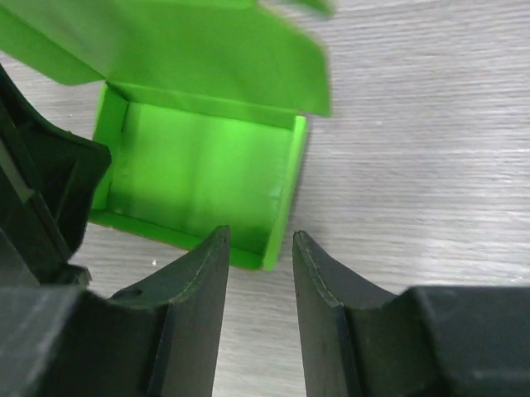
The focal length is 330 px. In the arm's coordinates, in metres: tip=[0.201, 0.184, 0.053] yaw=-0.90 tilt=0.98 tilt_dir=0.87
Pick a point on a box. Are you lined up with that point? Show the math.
Box: at (199, 174)
Where the gripper would land if lowered straight down: (269, 236)
Offset right in the image ≈ -0.050 m
Offset up in the image ≈ 0.036 m
Image right, in the arm's axes = (cos(yaw), sin(yaw)) = (cos(-0.90), sin(-0.90)) = (0.622, -0.783)
Image up, in the arm's axes = (-sin(yaw), cos(yaw)) = (0.783, 0.622)
Move = offset right * image right + offset up * image up = -0.050 * (0.622, -0.783) + 0.036 * (0.783, 0.622) = (-0.003, 0.062) m
Goal = tip + move = (0.201, 0.184) + (-0.003, 0.062) = (0.198, 0.246) m
Distance to move = sqrt((-0.003)^2 + 0.062^2) = 0.062 m
Lined up (within 0.02 m)? 0.062 >= 0.02, so no
